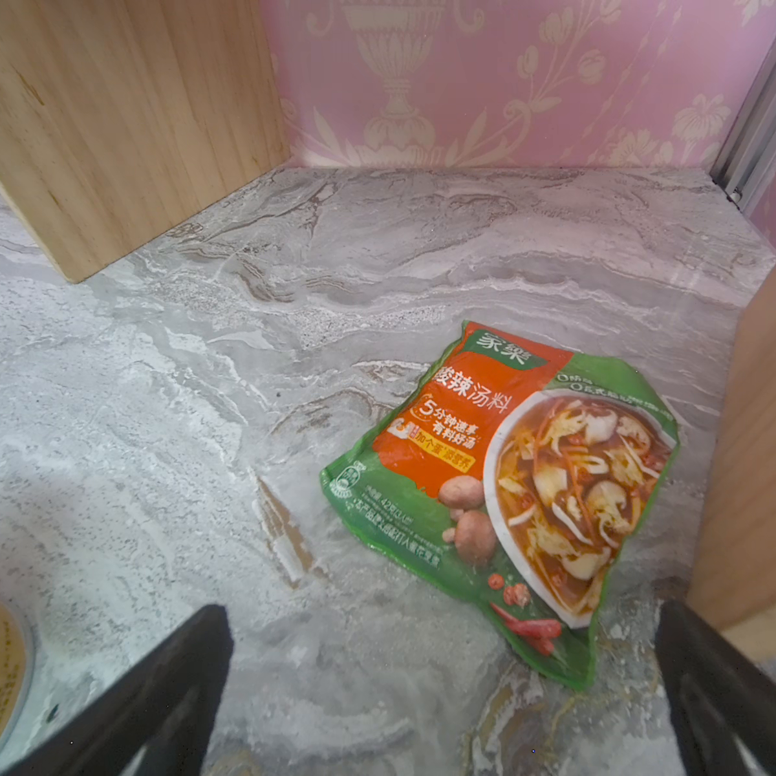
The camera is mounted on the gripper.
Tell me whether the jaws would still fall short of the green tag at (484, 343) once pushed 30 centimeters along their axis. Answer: no
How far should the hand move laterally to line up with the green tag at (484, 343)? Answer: Should be 2.7 centimeters right.
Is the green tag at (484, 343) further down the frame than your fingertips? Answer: No.
